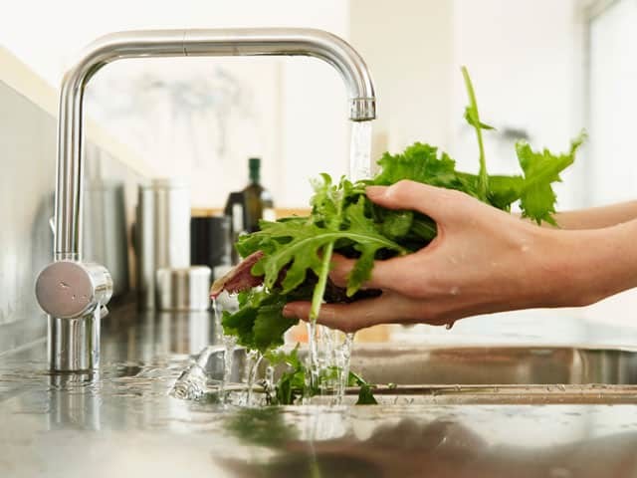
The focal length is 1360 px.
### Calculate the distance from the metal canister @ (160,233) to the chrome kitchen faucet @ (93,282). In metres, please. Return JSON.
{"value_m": 0.928}

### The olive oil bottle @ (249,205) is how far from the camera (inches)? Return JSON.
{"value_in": 86.3}

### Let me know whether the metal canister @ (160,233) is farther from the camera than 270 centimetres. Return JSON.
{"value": false}

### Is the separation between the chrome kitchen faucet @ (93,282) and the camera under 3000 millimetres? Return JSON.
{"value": true}

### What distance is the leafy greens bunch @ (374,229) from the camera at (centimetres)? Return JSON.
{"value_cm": 96.3}

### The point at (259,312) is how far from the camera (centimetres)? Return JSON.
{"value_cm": 100.1}

